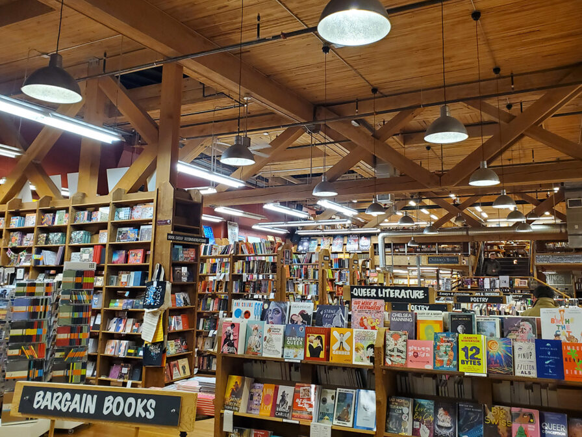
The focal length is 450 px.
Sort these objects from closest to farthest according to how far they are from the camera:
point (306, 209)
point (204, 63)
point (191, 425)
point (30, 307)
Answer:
point (191, 425), point (30, 307), point (204, 63), point (306, 209)

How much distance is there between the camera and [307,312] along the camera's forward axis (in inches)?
167

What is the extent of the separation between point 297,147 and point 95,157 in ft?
16.6

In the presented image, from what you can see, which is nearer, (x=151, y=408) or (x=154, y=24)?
(x=151, y=408)

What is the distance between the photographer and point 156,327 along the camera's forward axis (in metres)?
6.35

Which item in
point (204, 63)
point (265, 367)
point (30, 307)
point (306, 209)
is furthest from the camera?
point (306, 209)

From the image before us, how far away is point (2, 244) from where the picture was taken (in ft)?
27.8

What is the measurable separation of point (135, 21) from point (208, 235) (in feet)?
35.5

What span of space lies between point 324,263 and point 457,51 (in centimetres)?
686

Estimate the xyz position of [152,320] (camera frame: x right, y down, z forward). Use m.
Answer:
(-1.93, 1.42, 6.37)

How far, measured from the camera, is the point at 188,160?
34.7ft

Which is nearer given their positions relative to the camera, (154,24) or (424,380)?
(424,380)

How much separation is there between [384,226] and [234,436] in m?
16.8

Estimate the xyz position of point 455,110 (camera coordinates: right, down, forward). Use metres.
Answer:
(3.19, -2.08, 8.60)

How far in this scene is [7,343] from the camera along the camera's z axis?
5089mm

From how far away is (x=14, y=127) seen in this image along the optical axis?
948 cm

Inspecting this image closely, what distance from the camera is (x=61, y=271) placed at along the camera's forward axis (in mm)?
7774

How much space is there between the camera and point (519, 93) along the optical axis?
696 centimetres

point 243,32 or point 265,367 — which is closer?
point 265,367

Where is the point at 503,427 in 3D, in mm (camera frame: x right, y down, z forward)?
(1601, 1576, 3341)

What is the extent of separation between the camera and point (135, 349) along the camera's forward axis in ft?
22.3

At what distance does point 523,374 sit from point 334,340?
58.2 inches

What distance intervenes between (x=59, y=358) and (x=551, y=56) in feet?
25.4
